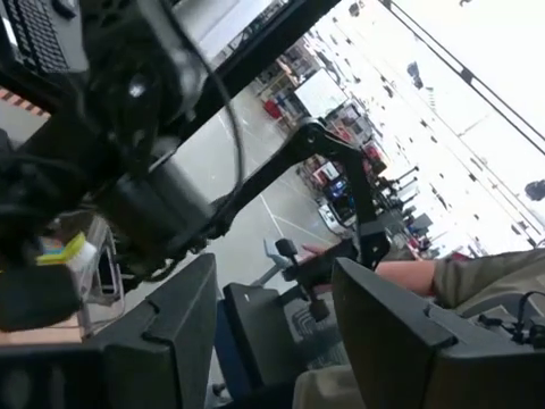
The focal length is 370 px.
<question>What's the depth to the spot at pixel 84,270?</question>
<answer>around 20.3 in</answer>
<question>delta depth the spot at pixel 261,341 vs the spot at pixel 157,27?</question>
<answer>around 40.7 in</answer>
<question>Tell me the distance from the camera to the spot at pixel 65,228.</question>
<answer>around 21.8 in</answer>
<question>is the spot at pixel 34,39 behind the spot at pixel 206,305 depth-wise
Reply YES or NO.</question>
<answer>YES</answer>
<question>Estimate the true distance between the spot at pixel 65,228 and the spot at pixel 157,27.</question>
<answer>around 17.6 in</answer>
